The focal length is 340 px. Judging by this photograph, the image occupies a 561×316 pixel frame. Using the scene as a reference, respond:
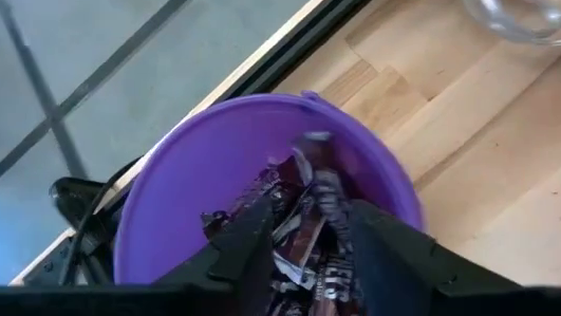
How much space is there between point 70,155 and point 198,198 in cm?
155.3

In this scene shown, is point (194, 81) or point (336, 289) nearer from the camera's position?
point (336, 289)

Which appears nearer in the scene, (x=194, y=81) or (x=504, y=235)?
(x=504, y=235)

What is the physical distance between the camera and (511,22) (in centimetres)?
23.6

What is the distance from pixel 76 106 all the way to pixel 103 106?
0.524 ft

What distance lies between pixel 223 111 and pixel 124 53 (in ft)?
5.17

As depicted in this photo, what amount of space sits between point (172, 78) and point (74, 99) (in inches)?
21.07

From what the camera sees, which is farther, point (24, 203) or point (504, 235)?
point (24, 203)

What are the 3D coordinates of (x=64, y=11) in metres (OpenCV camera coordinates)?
(-1.096, -0.746, 1.713)

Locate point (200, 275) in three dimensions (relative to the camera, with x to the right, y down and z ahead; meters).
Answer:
(-0.014, 0.021, 0.061)

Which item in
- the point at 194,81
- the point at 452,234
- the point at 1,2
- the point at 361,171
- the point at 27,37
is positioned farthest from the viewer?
the point at 1,2

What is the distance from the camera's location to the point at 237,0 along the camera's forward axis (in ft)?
4.53

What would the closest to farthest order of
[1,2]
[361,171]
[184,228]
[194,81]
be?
[361,171], [184,228], [194,81], [1,2]

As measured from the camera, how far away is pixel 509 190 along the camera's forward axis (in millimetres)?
226

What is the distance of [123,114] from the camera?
1.45 metres

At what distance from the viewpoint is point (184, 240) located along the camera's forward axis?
210mm

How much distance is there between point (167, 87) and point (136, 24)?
0.39 meters

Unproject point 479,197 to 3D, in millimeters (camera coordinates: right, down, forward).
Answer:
(135, 27, 231)

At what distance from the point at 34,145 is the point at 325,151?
6.007 ft

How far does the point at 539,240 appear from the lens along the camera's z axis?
0.707 ft

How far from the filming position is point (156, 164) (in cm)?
18.1

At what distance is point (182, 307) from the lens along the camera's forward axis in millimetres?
35

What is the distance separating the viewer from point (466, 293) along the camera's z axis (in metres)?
0.05
